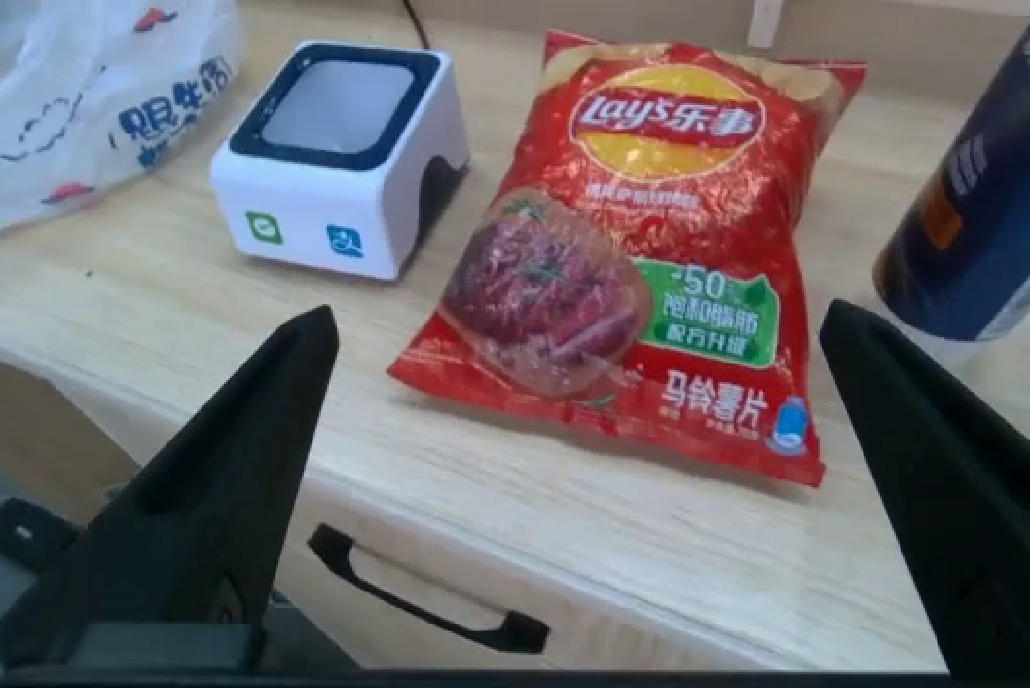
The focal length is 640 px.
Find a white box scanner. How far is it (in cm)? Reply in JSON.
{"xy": [337, 166], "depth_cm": 29.2}
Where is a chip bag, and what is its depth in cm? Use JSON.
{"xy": [614, 328], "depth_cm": 23.9}
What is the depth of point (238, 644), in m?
0.060
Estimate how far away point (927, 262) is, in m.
0.238
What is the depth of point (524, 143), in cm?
29.3
